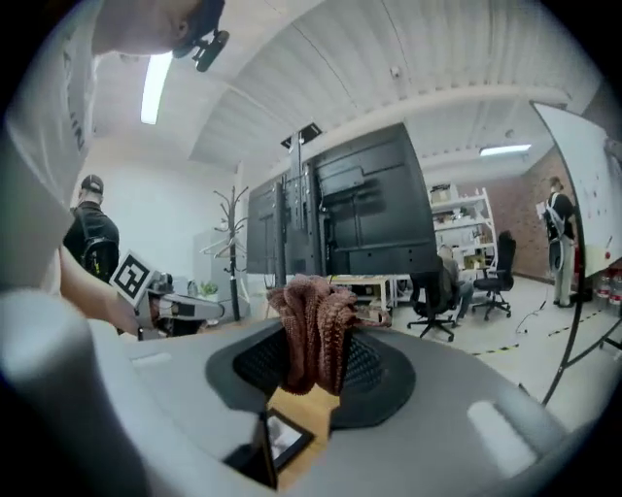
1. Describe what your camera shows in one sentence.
A fisheye view over a grey surface shows a bunched-up brown textured item in front of the camera, with a large black screen seen from behind, people, office chairs, shelves and a whiteboard in the bright room beyond.
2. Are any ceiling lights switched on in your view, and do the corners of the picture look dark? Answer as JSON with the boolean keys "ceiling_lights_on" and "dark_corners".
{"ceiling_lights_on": true, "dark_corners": true}
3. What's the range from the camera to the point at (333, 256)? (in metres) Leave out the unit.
0.650
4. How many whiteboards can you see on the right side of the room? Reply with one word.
One
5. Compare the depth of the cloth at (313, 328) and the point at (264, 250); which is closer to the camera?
cloth at (313, 328)
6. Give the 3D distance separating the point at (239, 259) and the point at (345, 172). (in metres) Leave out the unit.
1.049
